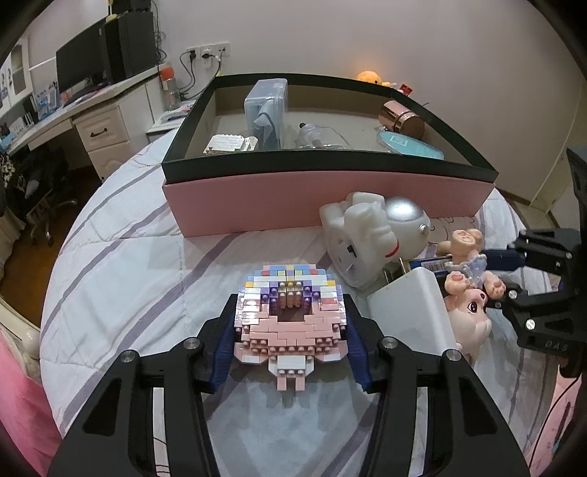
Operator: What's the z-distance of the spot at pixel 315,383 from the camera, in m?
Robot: Looks like 0.095 m.
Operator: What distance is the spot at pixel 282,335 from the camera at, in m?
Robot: It's roughly 0.087 m from the lens.
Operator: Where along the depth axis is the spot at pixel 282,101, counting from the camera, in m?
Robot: About 0.165 m.
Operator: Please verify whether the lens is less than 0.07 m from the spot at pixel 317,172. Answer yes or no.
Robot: No.
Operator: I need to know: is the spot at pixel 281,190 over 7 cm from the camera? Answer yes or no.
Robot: Yes.
